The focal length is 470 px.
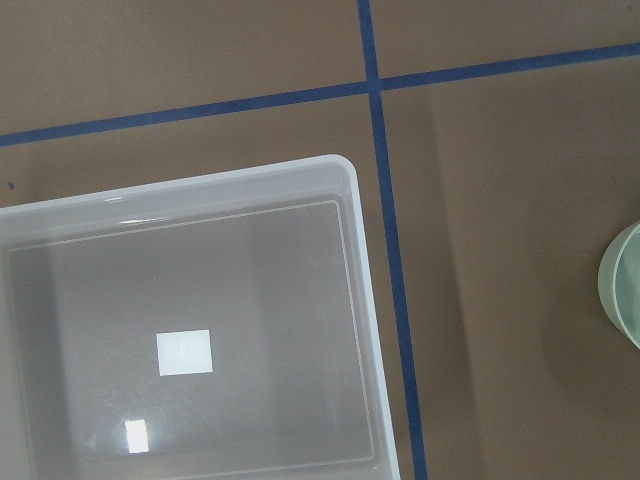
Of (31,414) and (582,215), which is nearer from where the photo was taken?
(582,215)

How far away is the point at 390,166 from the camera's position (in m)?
0.37

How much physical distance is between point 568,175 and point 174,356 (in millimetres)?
346

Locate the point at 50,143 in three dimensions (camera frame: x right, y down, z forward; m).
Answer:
(-0.228, -0.084, 0.392)

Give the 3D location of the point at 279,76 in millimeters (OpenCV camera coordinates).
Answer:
(-33, -135, 379)

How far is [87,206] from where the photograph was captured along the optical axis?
309mm

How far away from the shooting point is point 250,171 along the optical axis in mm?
275

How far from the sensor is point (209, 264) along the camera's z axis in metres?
0.38

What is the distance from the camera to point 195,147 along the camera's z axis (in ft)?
1.26

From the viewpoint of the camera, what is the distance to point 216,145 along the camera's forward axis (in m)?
0.38

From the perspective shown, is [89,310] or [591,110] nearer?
[591,110]

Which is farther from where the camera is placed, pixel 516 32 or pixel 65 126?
pixel 65 126

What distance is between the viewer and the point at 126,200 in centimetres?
30.5

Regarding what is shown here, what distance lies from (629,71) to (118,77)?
410mm

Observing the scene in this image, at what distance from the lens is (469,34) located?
1.208ft

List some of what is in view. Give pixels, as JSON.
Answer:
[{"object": "frosted box", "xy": [360, 259]}]

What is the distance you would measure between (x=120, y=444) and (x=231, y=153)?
0.847 feet

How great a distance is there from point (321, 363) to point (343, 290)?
6.1cm
